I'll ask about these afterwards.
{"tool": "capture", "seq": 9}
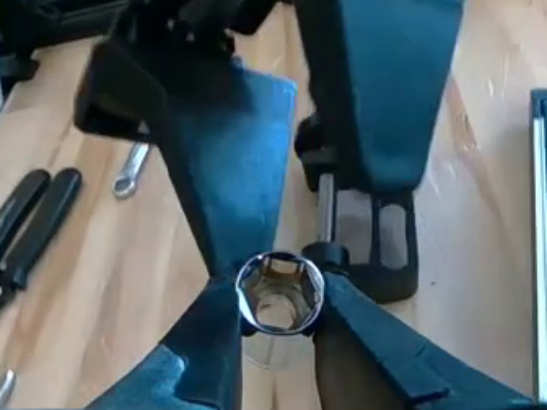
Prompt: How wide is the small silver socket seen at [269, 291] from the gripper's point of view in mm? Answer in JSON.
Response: {"estimate_mm": 16}

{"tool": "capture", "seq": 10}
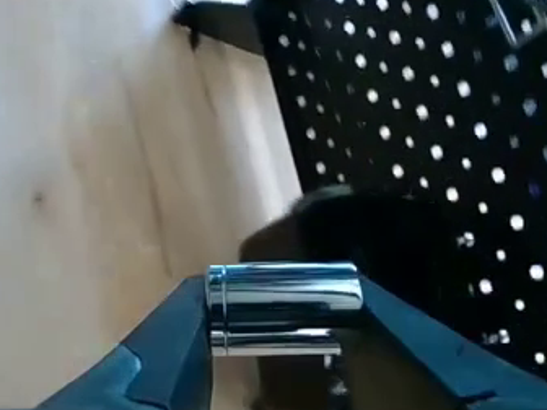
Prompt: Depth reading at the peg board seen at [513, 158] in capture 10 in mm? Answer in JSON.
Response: {"estimate_mm": 261}

